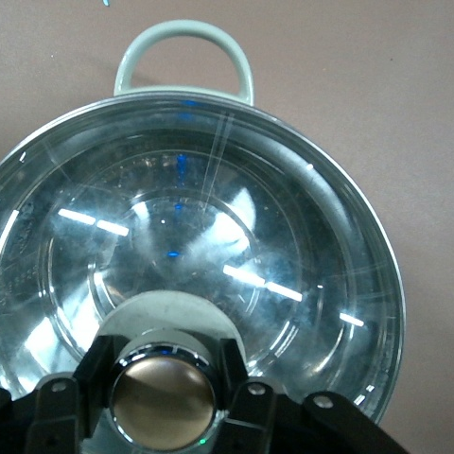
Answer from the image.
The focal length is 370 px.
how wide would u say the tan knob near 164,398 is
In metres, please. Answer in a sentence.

A grasp on the tan knob near 164,398 requires a jaw opening of about 0.037 metres.

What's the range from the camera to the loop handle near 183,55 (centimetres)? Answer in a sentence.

The loop handle near 183,55 has a depth from the camera of 29.2 centimetres.

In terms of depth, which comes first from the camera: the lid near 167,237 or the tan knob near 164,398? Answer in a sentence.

The lid near 167,237 and the tan knob near 164,398 differ in depth, and the closer of them is the tan knob.

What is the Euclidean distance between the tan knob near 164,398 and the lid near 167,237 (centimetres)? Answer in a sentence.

The actual distance between the tan knob near 164,398 and the lid near 167,237 is close to 16.0 centimetres.

